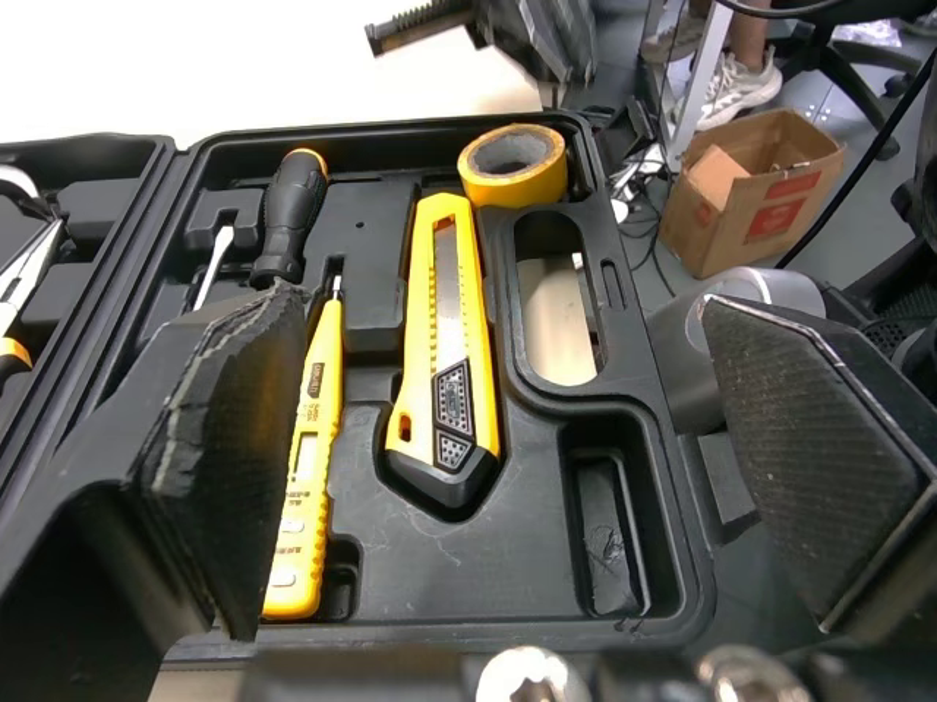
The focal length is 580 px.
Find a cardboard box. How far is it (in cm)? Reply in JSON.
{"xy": [756, 183], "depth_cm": 119.4}
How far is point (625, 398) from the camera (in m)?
0.173
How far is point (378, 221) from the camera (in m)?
0.235
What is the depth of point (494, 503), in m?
0.161
